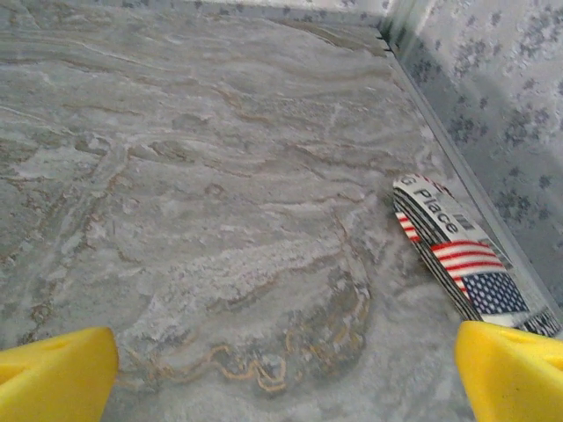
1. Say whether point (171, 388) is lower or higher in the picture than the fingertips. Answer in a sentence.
Point (171, 388) is lower in the picture.
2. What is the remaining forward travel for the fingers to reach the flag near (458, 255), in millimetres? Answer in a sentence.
Counting only the direction the gripper points, the flag near (458, 255) is ahead of the jaw tips by 127 millimetres.
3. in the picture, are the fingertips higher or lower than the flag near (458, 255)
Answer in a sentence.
The fingertips are lower in the picture.
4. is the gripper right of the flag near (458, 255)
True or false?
False.
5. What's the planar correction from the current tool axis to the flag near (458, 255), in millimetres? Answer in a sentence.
To line the gripper up with the flag near (458, 255) in its own frame, it should move 119 millimetres right and 54 millimetres down.
